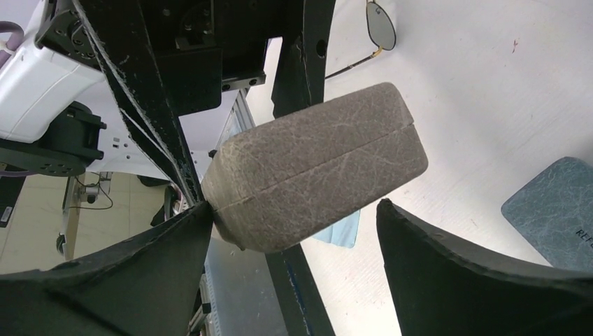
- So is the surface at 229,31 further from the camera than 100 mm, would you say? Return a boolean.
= true
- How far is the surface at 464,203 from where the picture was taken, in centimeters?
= 30.4
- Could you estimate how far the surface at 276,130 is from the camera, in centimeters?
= 9.1
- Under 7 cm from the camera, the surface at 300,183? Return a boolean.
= false
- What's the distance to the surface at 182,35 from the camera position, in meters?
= 0.161
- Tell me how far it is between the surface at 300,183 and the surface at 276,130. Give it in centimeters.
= 1.8
